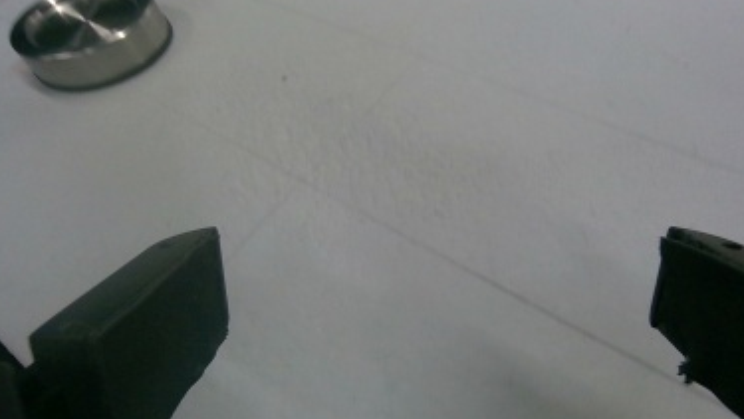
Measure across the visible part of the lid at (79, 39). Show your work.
Actual size: about 6.8 cm
Edges: (28, 65), (154, 2)
Size in pixels = sqrt((154 - 28)^2 + (65 - 2)^2) = 141 px
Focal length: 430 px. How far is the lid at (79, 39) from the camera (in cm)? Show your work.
Distance from the camera = focal length * actual size / size in pixels = 430 * 6.8 / 141 = 20.7 cm
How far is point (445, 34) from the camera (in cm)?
23.0
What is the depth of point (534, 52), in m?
0.219
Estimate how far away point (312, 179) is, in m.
0.183
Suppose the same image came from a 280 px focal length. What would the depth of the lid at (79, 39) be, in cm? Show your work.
Distance from the camera = focal length * actual size / size in pixels = 280 * 6.8 / 141 = 13.5 cm
